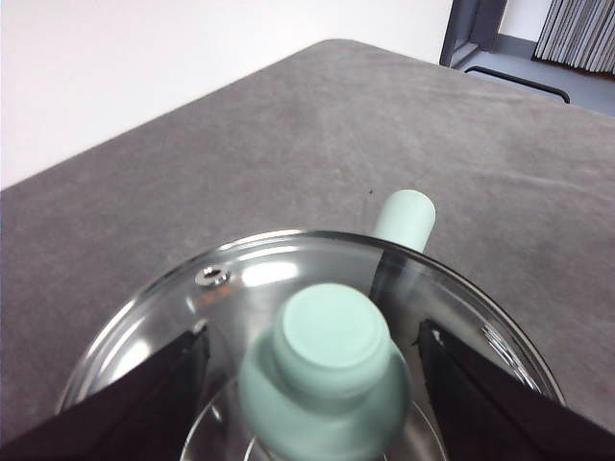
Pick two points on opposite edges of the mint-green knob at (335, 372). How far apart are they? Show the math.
True size ≈ 4.8 cm
Endpoints: (239, 372), (406, 372)
Apparent size = 406 - 239 = 167 px
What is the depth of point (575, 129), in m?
0.596
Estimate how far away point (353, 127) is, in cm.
57.0
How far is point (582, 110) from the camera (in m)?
0.638
